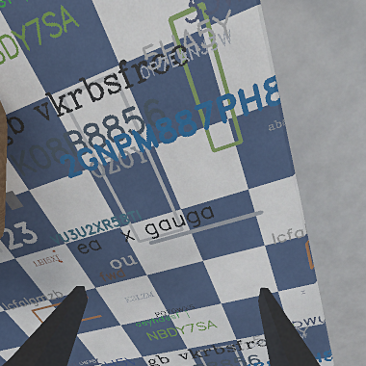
Q: Which object has the greater depth, point (299, 305) or point (112, 146)? Return JSON.
A: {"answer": "point (299, 305)"}
Q: What's the range from the camera to point (34, 226) (centimeters)? Return JSON.
A: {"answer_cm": 17.3}
Q: How far is point (121, 10) away from point (132, 180) (centimeters)? Return JSON.
A: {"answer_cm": 7.8}
